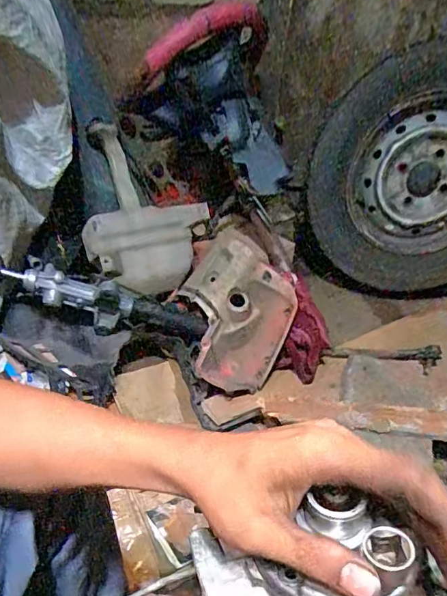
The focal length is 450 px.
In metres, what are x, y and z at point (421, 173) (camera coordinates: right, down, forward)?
(0.463, -0.268, 1.316)

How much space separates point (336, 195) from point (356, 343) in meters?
0.413

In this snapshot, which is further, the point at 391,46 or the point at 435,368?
the point at 391,46

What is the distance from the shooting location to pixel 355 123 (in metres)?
1.321

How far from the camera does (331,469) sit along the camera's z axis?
214 mm

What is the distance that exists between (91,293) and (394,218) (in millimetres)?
834

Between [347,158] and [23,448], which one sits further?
[347,158]

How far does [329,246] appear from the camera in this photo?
4.589 ft

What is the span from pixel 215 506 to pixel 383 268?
1248mm

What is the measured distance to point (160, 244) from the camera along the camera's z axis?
1089mm

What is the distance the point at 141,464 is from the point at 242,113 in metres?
1.011

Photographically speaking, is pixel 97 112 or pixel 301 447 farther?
pixel 97 112

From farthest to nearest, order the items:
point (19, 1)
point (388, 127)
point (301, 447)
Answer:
point (388, 127) → point (19, 1) → point (301, 447)

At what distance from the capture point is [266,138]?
3.903ft

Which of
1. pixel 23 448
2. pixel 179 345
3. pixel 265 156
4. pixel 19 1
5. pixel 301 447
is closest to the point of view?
pixel 301 447

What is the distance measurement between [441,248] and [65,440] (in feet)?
4.197

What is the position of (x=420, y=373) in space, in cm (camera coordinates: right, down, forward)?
(43.8, 19.1, 110.9)

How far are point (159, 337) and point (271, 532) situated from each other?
82.8cm

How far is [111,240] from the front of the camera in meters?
1.035

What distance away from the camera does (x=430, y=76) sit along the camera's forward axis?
50.96 inches

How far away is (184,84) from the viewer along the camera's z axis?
107.4cm

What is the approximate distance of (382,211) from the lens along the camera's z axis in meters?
1.359

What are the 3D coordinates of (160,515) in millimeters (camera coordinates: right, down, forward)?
(-116, 402, 762)
